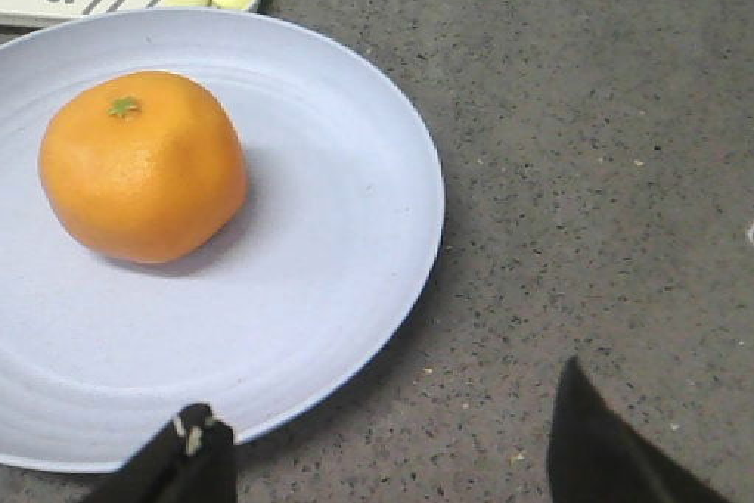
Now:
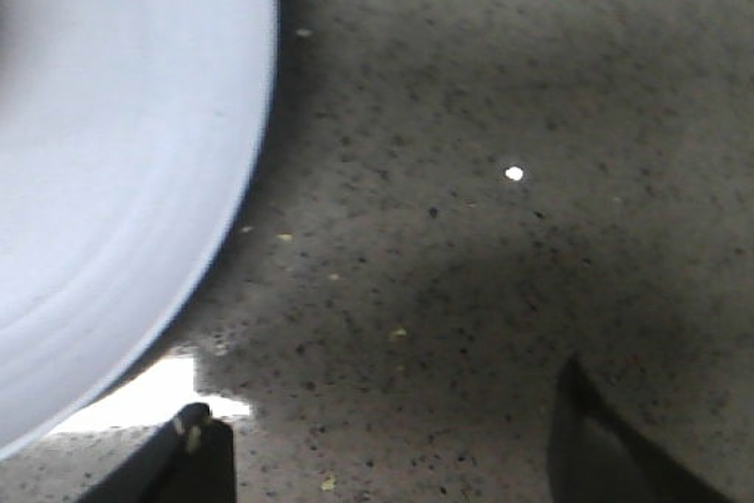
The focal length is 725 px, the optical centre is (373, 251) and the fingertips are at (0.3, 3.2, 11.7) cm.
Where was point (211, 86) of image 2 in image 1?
[391, 256]
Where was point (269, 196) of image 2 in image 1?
[418, 343]
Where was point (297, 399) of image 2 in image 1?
[428, 500]
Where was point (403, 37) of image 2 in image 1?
[518, 258]
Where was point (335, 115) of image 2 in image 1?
[469, 297]
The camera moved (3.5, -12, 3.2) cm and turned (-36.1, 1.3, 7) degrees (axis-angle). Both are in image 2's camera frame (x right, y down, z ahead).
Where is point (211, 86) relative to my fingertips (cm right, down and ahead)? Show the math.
Match in image 1: (391, 256)
Lens distortion: small
With the camera's turn undone = (391, 256) rotated by (36.1, -1.3, -7) degrees = (344, -270)
Parallax in y = -270 - 86 = -356 px
Pixels from centre = -270 - 251 = -521 px
Depth = (focal length * move down - pixels from centre * move ahead) / parallax = (725 * (-12) - (-521) * 3.2) / (-356) = (-8700 - (-1667.2)) / (-356) = -7032.8 / (-356) = 19.8 cm
Right of the camera = (x - centre x) * depth / focal length = (211 - 373) * 19.8 / 725 = -4.4 cm
Down from the camera = (y - centre y) * depth / focal length = (86 - 251) * 19.8 / 725 = -4.5 cm
Offset = (right, down, depth) - fingertips = (-4.4, -4.5, 19.8) - (0.3, 3.2, 11.7) = (-4.7, -7.7, 8.1) cm
Between the fingers? no
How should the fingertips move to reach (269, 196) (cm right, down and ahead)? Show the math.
Match in image 1: (418, 343)
Lens distortion: small
With the camera's turn undone = (418, 343) rotated by (36.1, -1.3, -7) degrees = (387, -154)
Parallax in y = -154 - 196 = -350 px
Pixels from centre = -154 - 251 = -405 px
Depth = (focal length * move down - pixels from centre * move ahead) / parallax = (725 * (-12) - (-405) * 3.2) / (-350) = (-8700 - (-1296)) / (-350) = -7404 / (-350) = 21.2 cm
Right of the camera = (x - centre x) * depth / focal length = (269 - 373) * 21.2 / 725 = -3.0 cm
Down from the camera = (y - centre y) * depth / focal length = (196 - 251) * 21.2 / 725 = -1.6 cm
Offset = (right, down, depth) - fingertips = (-3.0, -1.6, 21.2) - (0.3, 3.2, 11.7) = (-3.3, -4.8, 9.5) cm
Between the fingers? no
